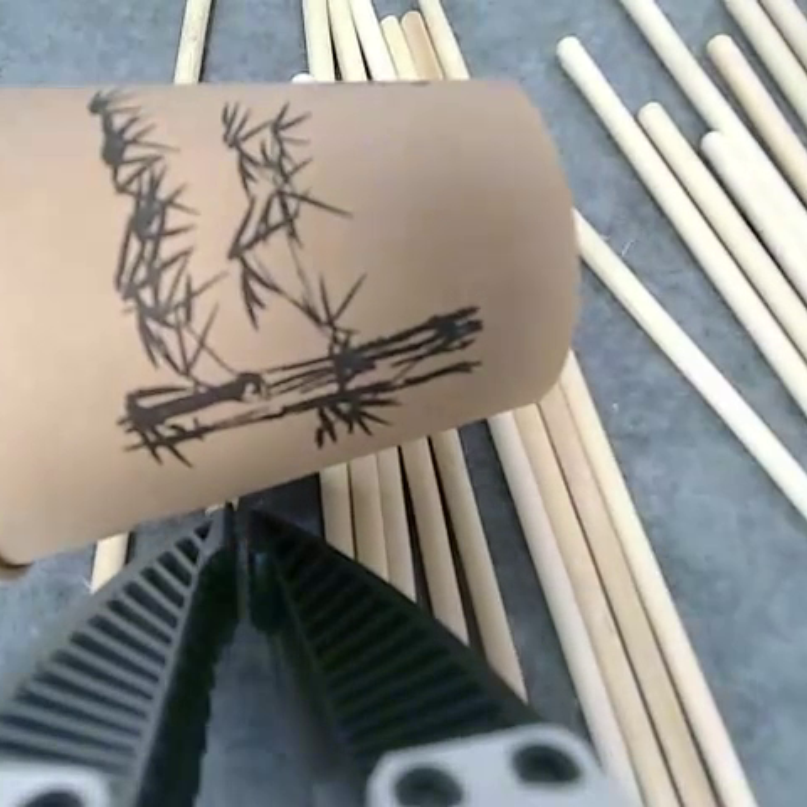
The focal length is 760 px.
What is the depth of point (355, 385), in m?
0.08
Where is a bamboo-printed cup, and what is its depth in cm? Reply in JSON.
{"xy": [216, 303], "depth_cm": 7.6}
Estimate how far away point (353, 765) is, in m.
0.08
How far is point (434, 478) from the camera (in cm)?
15.6
